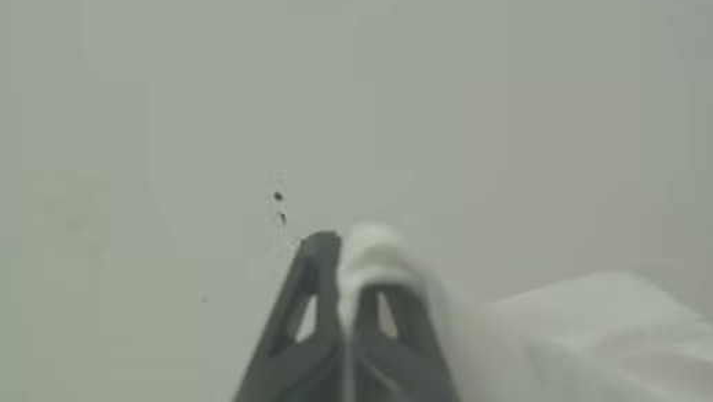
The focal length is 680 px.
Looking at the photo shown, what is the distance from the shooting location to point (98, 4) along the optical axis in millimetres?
410

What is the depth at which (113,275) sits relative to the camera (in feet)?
1.458

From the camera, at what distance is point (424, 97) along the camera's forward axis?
0.471m

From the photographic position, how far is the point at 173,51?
1.352 feet

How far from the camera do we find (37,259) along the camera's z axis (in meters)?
0.431

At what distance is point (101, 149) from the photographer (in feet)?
1.350

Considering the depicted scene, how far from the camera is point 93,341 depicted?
1.452 feet

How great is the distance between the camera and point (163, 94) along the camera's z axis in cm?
41.4

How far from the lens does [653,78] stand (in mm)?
453
